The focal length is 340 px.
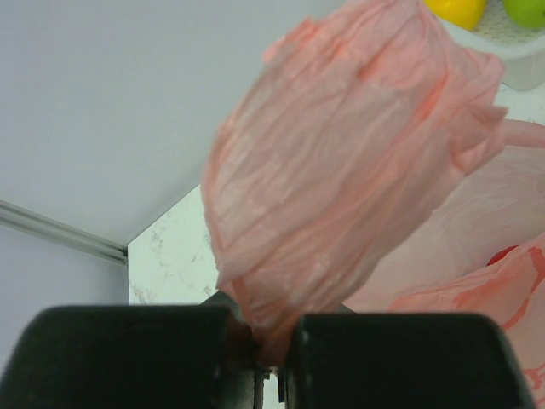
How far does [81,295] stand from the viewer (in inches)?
25.57

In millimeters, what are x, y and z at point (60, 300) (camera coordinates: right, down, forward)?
(-400, 174, 609)

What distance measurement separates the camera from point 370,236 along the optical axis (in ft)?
0.279

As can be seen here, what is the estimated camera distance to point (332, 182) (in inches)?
3.32

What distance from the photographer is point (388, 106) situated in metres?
0.086

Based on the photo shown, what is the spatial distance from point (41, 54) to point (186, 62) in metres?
0.199

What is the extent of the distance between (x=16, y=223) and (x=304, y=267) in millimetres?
727

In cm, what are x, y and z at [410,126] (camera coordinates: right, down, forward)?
(3.5, -2.1, 8.8)

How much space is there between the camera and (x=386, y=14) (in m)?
0.095

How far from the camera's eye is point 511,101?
0.393 meters

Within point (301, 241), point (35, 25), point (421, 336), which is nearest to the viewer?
point (421, 336)

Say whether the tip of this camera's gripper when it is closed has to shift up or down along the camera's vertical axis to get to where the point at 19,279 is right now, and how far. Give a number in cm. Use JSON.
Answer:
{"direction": "down", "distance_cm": 10.9}

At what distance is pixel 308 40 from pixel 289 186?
0.144 feet

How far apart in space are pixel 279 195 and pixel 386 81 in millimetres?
41

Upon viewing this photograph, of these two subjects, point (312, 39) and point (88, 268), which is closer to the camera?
point (312, 39)

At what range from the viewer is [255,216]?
84 millimetres

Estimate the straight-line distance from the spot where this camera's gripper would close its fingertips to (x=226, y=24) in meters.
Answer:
0.471

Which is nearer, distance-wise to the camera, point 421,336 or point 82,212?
point 421,336

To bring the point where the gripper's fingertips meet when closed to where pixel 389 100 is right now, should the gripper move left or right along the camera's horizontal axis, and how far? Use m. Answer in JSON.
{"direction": "right", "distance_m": 0.031}

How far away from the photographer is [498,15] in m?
0.443

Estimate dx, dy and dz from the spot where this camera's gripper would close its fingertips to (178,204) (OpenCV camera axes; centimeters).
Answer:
(-20.6, -2.2, 55.2)

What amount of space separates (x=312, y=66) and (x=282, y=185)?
34 mm

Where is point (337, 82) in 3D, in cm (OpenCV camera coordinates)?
(1.6, -3.2, 8.7)

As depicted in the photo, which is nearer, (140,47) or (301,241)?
(301,241)

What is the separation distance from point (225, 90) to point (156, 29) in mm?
142

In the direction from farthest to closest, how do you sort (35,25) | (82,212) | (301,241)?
1. (82,212)
2. (35,25)
3. (301,241)

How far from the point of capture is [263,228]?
0.082 metres
